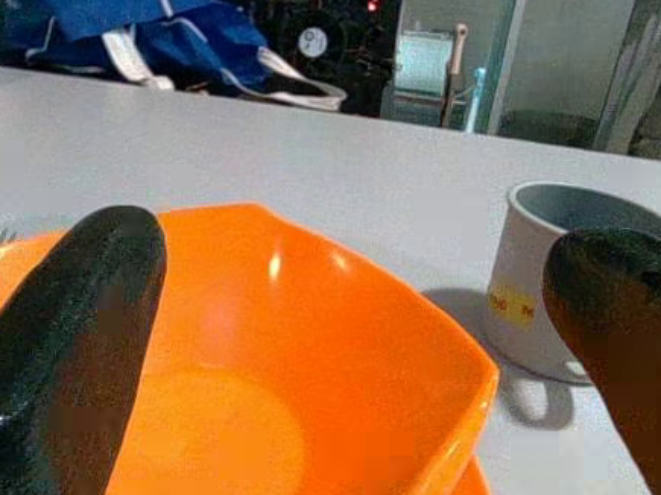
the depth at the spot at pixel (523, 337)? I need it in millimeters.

About 309 mm from the camera.

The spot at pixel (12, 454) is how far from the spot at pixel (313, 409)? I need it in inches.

Estimated: 7.8 in.

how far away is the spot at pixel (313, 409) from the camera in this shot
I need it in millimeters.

Looks like 246 mm.

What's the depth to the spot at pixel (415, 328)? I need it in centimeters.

Depth: 23.6 cm.

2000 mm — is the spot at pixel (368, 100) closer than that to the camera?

yes

